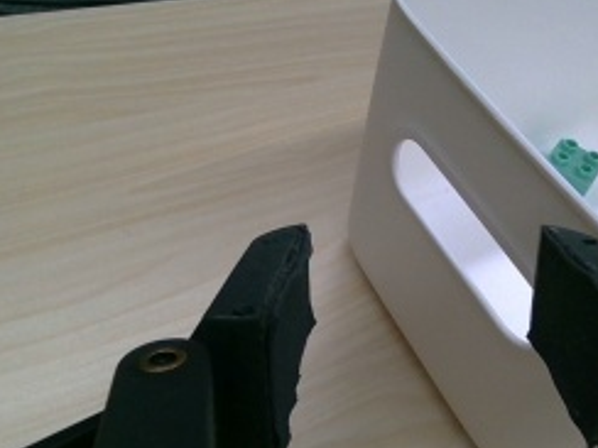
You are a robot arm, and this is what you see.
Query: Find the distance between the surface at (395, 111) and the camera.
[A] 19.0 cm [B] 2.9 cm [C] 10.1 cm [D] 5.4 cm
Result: [A]
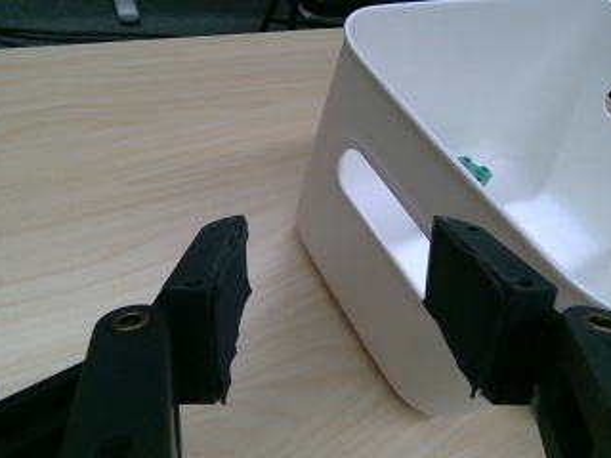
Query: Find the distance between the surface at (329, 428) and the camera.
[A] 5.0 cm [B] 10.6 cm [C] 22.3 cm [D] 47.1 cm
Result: [C]
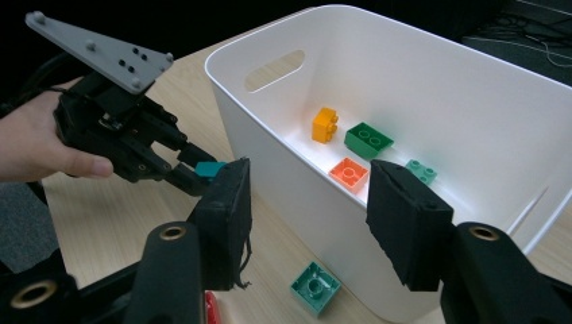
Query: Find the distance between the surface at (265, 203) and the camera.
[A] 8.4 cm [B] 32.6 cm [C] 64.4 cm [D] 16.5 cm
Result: [B]
